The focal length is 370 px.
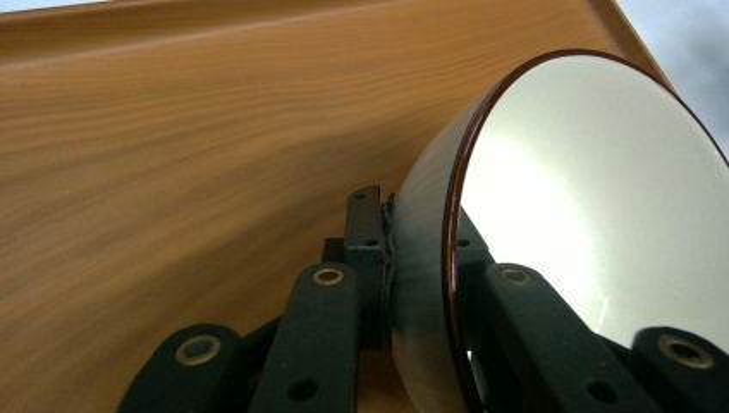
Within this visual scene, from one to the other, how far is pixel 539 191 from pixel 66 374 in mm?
178

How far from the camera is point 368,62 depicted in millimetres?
163

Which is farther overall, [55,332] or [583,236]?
[583,236]

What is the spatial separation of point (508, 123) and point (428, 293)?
9.3 cm

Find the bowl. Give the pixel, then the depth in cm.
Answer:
(583, 214), 16.7 cm

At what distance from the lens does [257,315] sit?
4.57 inches

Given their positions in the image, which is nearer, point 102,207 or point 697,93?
point 102,207

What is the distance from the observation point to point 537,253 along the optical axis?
16.3 cm

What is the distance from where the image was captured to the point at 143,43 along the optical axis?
0.418 ft

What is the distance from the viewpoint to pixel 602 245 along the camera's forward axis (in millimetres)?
166

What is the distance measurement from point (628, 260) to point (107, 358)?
0.195m

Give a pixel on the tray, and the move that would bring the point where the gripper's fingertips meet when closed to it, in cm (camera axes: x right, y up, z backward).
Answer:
(172, 129), offset (-7.3, 3.3, -1.0)

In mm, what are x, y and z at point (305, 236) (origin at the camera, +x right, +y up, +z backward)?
(-21, -10, -129)

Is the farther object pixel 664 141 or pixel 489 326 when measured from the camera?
pixel 664 141

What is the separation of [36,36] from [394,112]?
0.399ft

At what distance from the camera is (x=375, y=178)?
0.481 ft

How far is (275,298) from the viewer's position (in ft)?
0.393

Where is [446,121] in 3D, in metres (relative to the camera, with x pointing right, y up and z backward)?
(0.037, 0.039, -0.170)

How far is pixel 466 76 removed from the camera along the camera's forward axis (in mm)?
184
